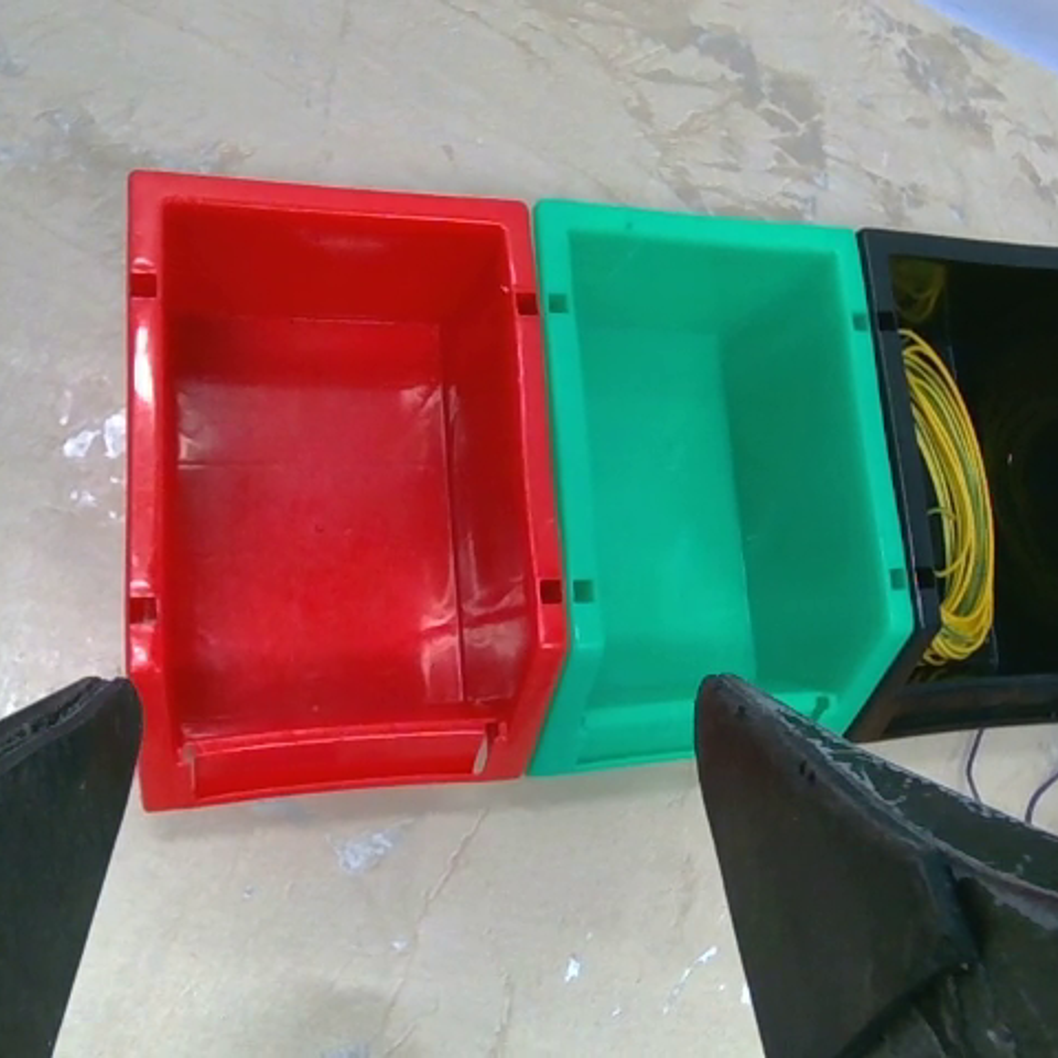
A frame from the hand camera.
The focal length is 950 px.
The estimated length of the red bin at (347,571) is 18 centimetres.
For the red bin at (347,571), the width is 12 centimetres.
